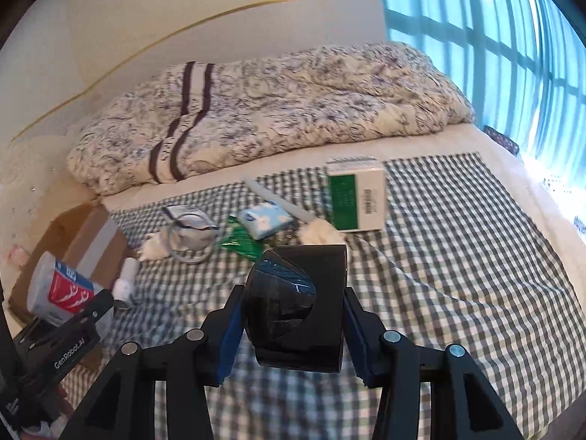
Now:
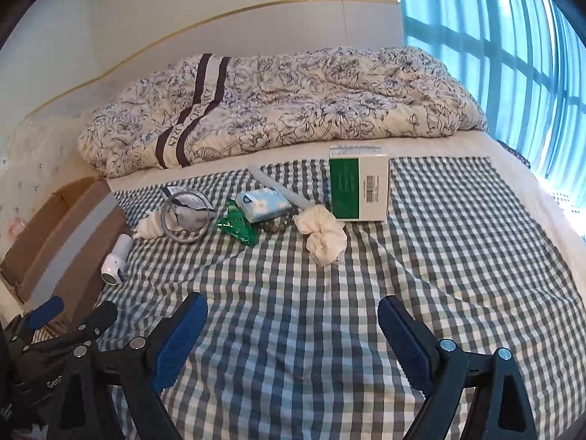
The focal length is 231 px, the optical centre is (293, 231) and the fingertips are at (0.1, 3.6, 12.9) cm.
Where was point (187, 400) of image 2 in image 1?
[219, 414]
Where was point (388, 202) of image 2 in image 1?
[385, 209]
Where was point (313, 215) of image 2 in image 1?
[315, 229]
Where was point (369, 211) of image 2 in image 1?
[368, 221]
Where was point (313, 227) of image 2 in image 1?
[316, 241]
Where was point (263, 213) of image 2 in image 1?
[267, 229]
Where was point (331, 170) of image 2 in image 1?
[329, 184]
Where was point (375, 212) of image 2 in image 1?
[374, 222]
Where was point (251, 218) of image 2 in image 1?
[256, 236]
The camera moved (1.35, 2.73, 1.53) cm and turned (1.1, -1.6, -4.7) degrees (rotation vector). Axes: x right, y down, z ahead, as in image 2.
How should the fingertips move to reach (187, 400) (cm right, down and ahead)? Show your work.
Match in image 1: (219, 414)
Lens distortion: too large to triangulate
Depth by eye ≈ 16.3 cm
Right of the camera ≈ -10.4 cm
Down from the camera ≈ 16.5 cm
From the fingertips = (right, down, depth) - fingertips = (-10.4, 16.5, 16.3) - (0.1, 3.6, 12.9) = (-10.5, 12.9, 3.4) cm
Between the fingers? no
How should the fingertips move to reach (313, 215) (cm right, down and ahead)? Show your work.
Match in image 1: (315, 229)
Lens distortion: small
With the camera's turn undone = (315, 229) rotated by (-1.1, 1.6, 4.7) degrees = (321, 236)
Shift in y = 236 - 215 = 21 px
Pixels from centre = 236 - 231 = 5 px
Depth = (focal length * move down - pixels from centre * move ahead) / shift = (231 * 2.73 - 5 * 1.53) / 21 = (630.63 - 7.65) / 21 = 622.98 / 21 = 29.7 cm
Right of the camera = (x - centre x) * depth / focal length = (313 - 293) * 29.7 / 231 = 2.6 cm
Down from the camera = (y - centre y) * depth / focal length = (215 - 231) * 29.7 / 231 = -2.1 cm
From the fingertips = (right, down, depth) - fingertips = (2.6, -2.1, 29.7) - (0.1, 3.6, 12.9) = (2.5, -5.7, 16.8) cm
Between the fingers? no
